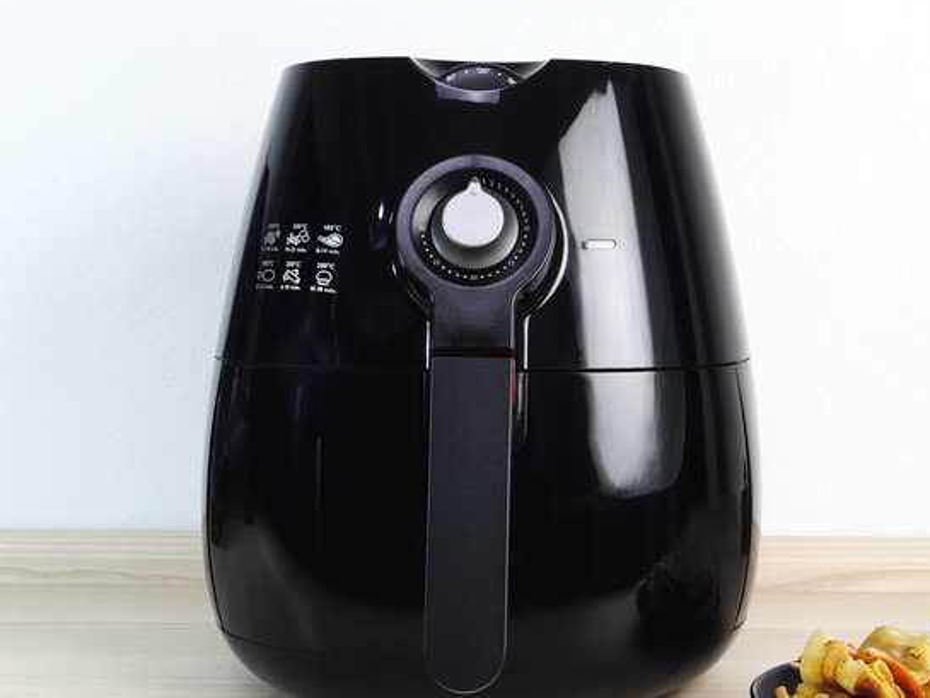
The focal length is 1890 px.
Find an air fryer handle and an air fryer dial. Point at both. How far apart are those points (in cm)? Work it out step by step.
Air fryer handle: at (466, 517), depth ~ 90.9 cm
Air fryer dial: at (473, 226), depth ~ 92.5 cm
Difference across the image ~ 14.1 cm
Depth difference = 92.5 - 90.9 = 1.6 cm
Straight-line distance = sqrt(difference across the image**2 + depth difference**2) = sqrt(14.1**2 + 1.6**2) = 14.2 cm
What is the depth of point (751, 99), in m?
1.277
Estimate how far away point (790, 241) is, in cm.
128.2
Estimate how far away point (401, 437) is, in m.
0.927
